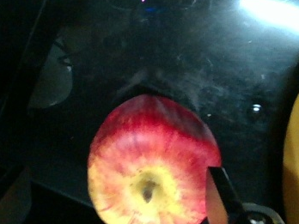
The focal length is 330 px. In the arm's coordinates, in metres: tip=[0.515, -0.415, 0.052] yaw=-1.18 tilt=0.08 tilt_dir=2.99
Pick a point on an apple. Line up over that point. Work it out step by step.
Apple: pixel (148, 172)
Where the gripper would land: (117, 188)
Offset right in the picture ≈ 0.016 m
Offset up in the picture ≈ 0.015 m
Picture right, in the arm's axes = (cos(yaw), sin(yaw)) = (cos(-1.18), sin(-1.18)) = (0.381, -0.925)
Picture up, in the arm's axes = (-sin(yaw), cos(yaw)) = (0.925, 0.381)
Move = offset right × picture right + offset up × picture up = 0.016 × (0.381, -0.925) + 0.015 × (0.925, 0.381) = (0.020, -0.009) m
Goal = tip + move = (0.515, -0.415) + (0.020, -0.009) = (0.535, -0.424) m
Length of the move = √(0.020² + (-0.009)²) = 0.022 m
Already lined up (within 0.02 m)? 0.022 ≥ 0.02, so no
